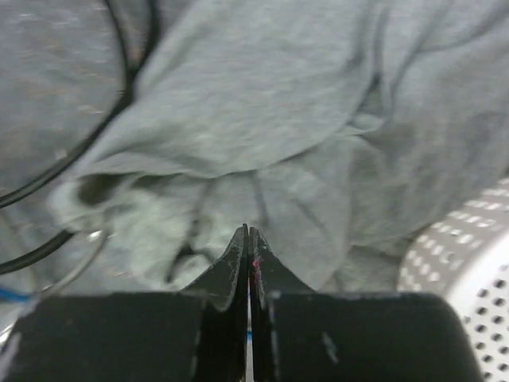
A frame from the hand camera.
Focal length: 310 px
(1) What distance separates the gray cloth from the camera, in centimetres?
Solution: 16.2
